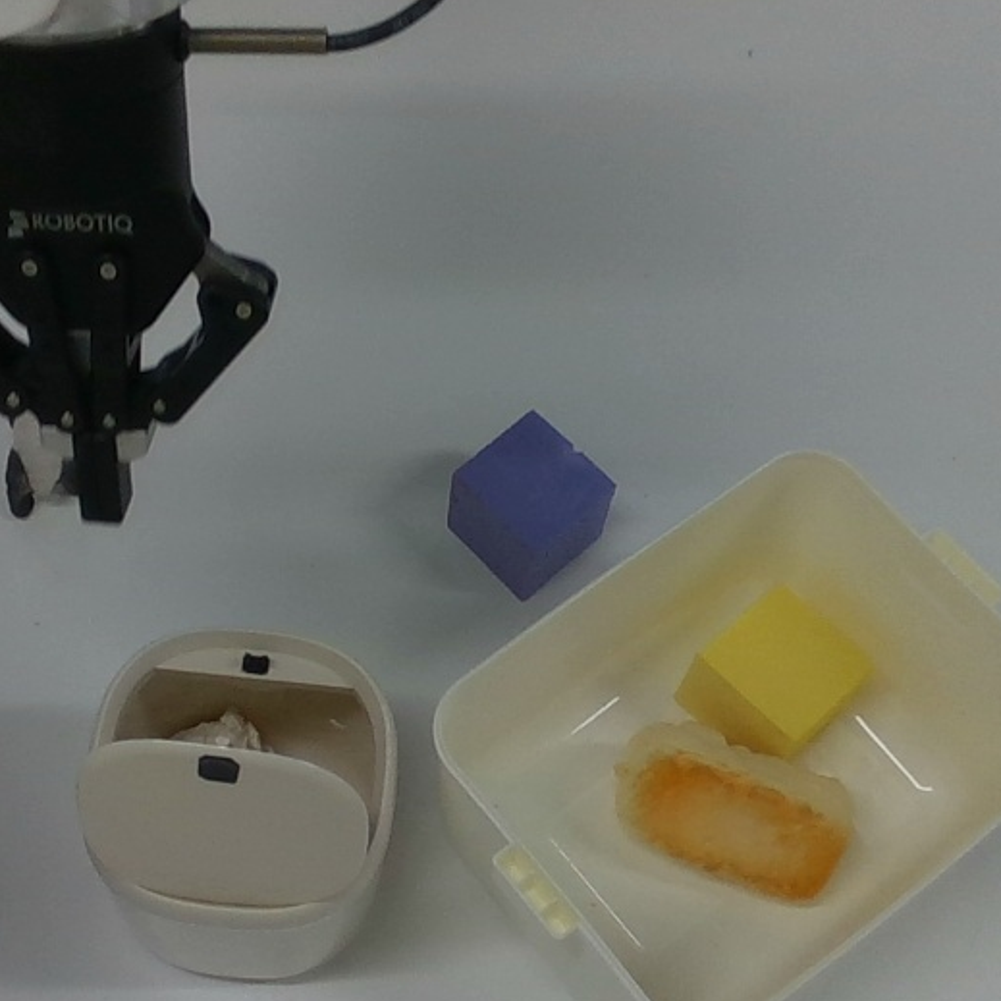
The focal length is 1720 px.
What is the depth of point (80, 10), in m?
0.472
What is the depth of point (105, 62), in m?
0.494
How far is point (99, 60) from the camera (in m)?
0.494
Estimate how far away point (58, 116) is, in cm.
49.5
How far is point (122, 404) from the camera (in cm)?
57.8
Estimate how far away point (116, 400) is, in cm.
57.7
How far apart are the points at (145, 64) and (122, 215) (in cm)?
5.4
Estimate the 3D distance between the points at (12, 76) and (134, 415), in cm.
13.2
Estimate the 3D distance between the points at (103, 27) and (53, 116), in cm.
2.9
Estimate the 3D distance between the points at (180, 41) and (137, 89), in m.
0.032
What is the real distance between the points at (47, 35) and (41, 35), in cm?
0.2
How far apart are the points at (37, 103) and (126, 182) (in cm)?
3.5
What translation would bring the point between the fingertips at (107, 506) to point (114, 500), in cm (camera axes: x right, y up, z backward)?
0.5, 0.1, 1.5
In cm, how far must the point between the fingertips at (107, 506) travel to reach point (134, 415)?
4.6
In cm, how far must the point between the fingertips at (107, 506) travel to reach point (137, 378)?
5.4
